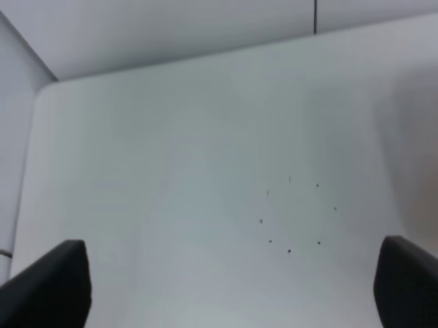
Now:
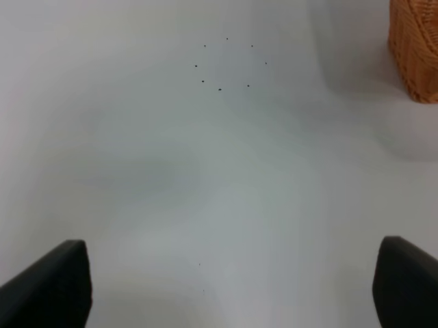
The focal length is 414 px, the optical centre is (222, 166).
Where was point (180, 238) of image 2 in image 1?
out of view
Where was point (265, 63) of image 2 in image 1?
[326, 218]
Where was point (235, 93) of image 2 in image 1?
[297, 273]
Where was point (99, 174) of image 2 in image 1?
out of view
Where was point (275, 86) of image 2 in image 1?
[342, 255]
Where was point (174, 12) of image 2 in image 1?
[215, 152]
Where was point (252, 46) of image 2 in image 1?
[307, 191]
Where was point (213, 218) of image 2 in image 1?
out of view
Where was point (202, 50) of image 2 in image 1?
[253, 208]
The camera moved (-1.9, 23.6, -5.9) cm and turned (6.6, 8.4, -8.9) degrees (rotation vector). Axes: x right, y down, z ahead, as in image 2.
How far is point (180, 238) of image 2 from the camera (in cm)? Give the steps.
Match in image 1: out of view, so can't triangulate
Estimated depth: about 35.0 cm
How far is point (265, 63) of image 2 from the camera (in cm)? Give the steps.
Match in image 1: (326, 218)
Lens distortion: small
Without the rotation = (326, 218) rotated by (-6.6, -8.4, 8.9) degrees = (252, 276)
Parallax in y = 276 - 63 = 213 px
Pixels from centre = 276 - 166 = 110 px
Depth = (focal length * move down - pixels from centre * move ahead) / parallax = (414 * 23.6 - 110 * (-5.9)) / 213 = (9770.4 - (-649)) / 213 = 10419.4 / 213 = 48.9 cm
